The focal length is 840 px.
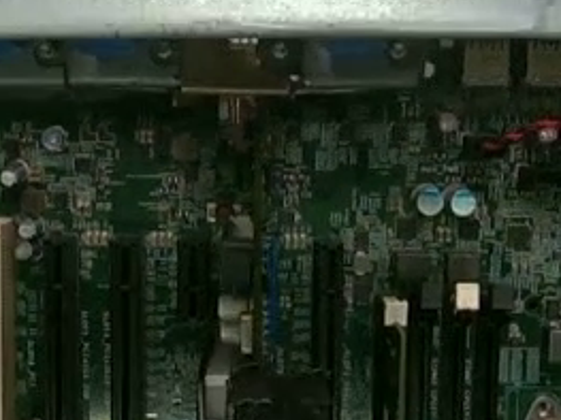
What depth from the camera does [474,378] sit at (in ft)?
0.86

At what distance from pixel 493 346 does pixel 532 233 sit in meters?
0.04

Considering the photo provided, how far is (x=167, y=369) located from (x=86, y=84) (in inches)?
5.38

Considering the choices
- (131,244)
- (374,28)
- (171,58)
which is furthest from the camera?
(131,244)

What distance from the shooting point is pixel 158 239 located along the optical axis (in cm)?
25.9

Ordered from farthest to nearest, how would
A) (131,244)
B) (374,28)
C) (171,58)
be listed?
(131,244) > (171,58) > (374,28)

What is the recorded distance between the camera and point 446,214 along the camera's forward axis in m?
0.26

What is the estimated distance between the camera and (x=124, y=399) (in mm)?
262

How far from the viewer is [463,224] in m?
0.26

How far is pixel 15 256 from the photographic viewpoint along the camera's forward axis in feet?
0.83

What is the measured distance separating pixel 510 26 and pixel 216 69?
0.06 m

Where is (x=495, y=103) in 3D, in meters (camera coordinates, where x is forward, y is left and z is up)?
(0.253, -0.064, 0.032)

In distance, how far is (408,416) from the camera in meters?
0.26

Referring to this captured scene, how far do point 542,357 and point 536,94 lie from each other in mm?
80

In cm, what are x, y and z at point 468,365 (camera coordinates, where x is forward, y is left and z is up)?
(26.3, -5.7, -4.7)

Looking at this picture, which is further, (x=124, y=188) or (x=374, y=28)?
(x=124, y=188)

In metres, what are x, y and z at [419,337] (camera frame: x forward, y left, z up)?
(0.260, -0.042, -0.038)

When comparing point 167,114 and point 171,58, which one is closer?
point 171,58

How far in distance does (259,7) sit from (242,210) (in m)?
0.16

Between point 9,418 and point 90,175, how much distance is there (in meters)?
0.08

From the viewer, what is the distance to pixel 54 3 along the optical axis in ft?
0.34

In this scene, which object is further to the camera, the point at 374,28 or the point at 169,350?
the point at 169,350

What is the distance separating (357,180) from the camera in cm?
25.9
